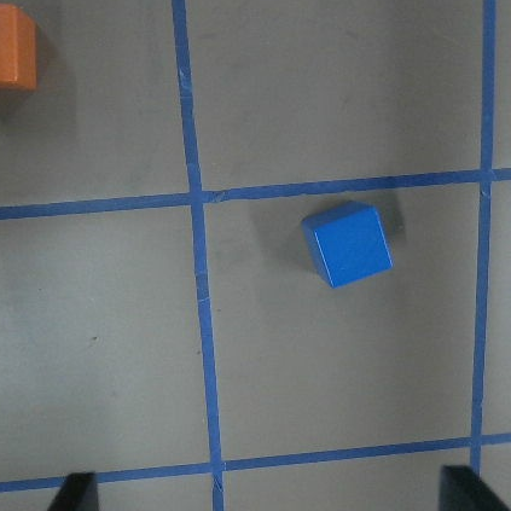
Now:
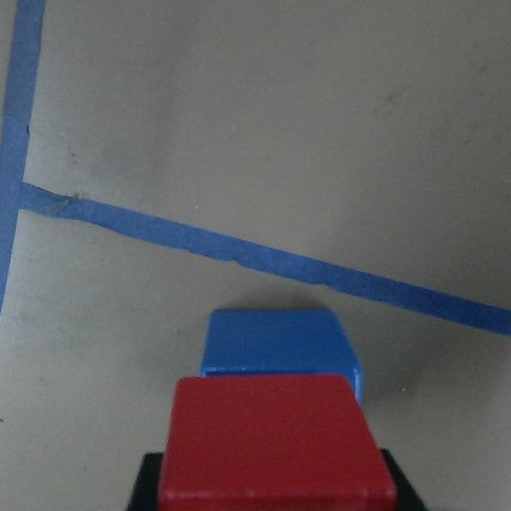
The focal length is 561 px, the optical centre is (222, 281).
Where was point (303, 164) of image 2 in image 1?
[320, 140]
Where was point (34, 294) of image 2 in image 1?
[219, 241]
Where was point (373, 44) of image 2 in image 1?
[332, 81]
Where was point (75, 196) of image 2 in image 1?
[226, 189]
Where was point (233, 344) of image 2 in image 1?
[320, 222]
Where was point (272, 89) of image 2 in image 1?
[296, 114]
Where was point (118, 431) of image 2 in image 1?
[276, 297]
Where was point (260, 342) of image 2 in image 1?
[330, 217]
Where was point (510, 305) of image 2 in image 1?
[432, 170]
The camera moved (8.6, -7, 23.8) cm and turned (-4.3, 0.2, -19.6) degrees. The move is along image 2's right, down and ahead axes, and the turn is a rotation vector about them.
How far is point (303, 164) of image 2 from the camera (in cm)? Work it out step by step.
Same point in image 1: (320, 140)
Lens distortion: small
Without the rotation = (320, 140) rotated by (4.3, -0.2, 19.6) degrees = (370, 137)
Shift in x = 370 - 303 = 67 px
Pixels from centre = 370 - 222 = 148 px
Depth = (focal length * move right - pixels from centre * move ahead) / shift = (561 * 8.6 - 148 * 23.8) / 67 = (4824.6 - 3522.4) / 67 = 1302.2 / 67 = 19.4 cm
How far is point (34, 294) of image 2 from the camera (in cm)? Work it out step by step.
Same point in image 1: (219, 241)
Lens distortion: small
Without the rotation = (219, 241) rotated by (4.3, -0.2, 19.6) degrees = (238, 200)
Shift in x = 238 - 34 = 204 px
Pixels from centre = 238 - 222 = 16 px
Depth = (focal length * move right - pixels from centre * move ahead) / shift = (561 * 8.6 - 16 * 23.8) / 204 = (4824.6 - 380.8) / 204 = 4443.8 / 204 = 21.8 cm
